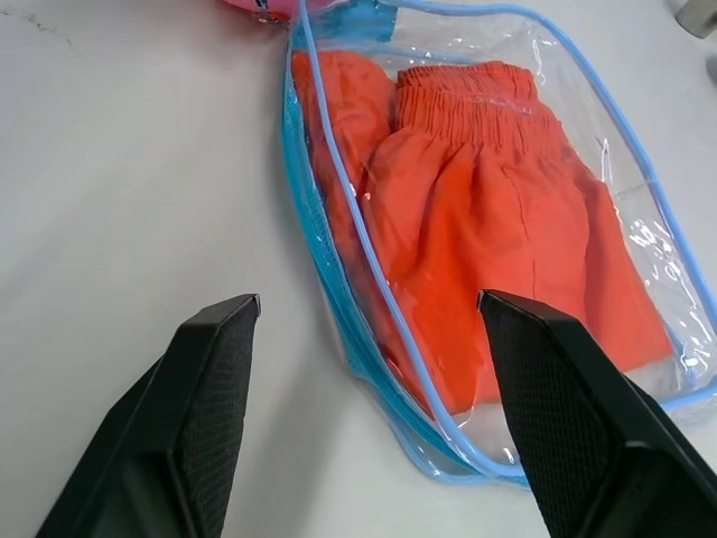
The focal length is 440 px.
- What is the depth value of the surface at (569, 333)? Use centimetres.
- Its depth is about 7.2 cm.
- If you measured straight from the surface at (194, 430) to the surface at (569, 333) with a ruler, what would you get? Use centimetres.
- Approximately 6.0 cm.
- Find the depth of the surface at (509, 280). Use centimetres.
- It's roughly 17.9 cm from the lens.
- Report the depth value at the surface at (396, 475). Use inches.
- 6.5 in.
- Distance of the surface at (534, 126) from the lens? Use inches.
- Roughly 9.3 in.
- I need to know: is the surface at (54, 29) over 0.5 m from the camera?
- no
